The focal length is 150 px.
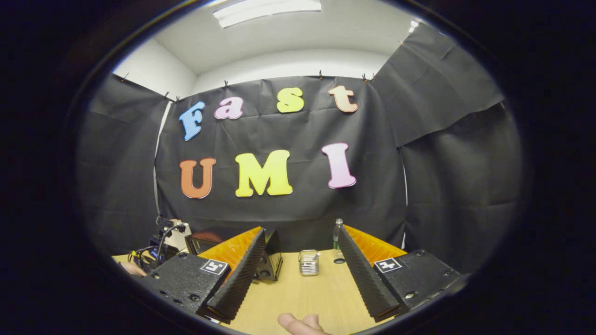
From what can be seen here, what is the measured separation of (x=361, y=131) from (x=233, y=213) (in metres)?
0.999

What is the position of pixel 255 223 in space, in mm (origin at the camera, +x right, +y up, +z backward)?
(-258, -358, -818)

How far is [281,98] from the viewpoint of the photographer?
967 mm

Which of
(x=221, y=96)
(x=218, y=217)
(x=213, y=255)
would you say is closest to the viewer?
(x=213, y=255)

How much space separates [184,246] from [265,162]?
31.37 inches

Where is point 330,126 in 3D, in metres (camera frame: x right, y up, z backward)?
(0.208, 0.327, -0.917)

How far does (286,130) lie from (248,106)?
0.368 m

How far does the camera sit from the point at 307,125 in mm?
936

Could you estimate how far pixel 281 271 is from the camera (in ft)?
1.668

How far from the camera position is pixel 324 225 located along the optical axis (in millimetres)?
809

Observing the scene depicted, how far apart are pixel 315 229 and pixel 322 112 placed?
2.780 feet

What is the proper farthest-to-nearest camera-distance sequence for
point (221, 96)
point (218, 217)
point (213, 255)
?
1. point (221, 96)
2. point (218, 217)
3. point (213, 255)

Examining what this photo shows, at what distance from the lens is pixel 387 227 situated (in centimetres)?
76.4

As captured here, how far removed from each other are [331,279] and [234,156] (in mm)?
933

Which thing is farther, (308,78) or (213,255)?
(308,78)

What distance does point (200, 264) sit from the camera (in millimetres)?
62

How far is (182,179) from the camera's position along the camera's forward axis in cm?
84.7

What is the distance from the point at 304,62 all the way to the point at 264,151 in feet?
3.814

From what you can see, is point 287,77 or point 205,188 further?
point 287,77

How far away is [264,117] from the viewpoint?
0.948 m

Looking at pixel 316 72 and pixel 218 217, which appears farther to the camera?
pixel 316 72

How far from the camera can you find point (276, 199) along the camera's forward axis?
0.854 meters

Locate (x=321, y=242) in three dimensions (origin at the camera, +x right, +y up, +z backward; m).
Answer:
(0.132, -0.480, -0.788)
